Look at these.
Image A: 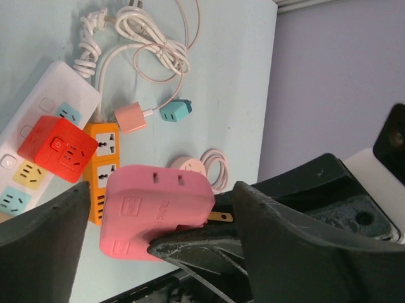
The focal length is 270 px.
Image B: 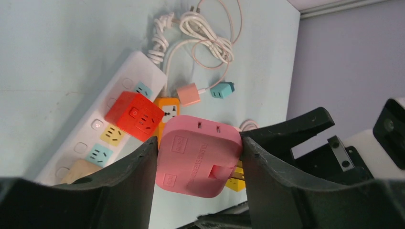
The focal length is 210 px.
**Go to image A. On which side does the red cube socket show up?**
Left.

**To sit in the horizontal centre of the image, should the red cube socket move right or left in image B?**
Right.

